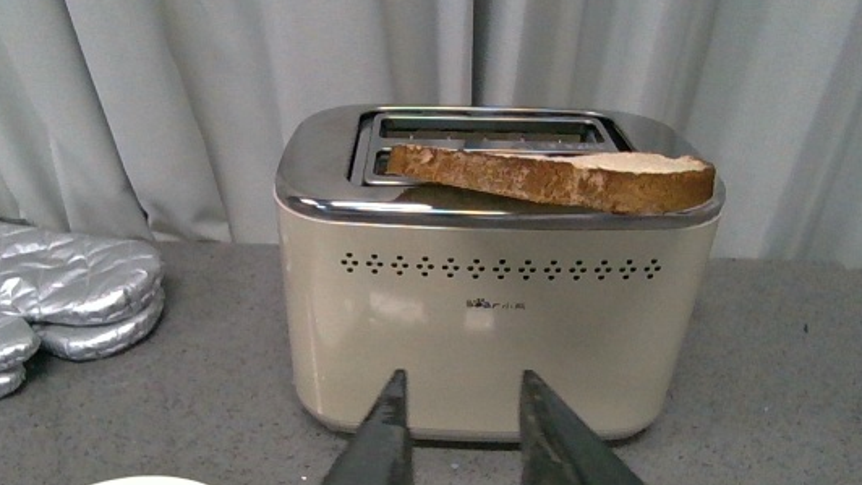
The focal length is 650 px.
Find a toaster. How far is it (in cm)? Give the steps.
Location: (462, 289)
Edges: (284, 274), (702, 274)
Apparent size = 702 - 284 = 418 px
True size ≈ 23.1 cm
Depth = focal length * true size / apparent size = 650 * 23.1 / 418 = 35.9 cm
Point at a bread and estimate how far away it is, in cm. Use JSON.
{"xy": [624, 184], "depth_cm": 24.9}
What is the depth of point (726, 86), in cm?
58.6
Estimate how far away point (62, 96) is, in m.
0.55
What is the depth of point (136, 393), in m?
0.46
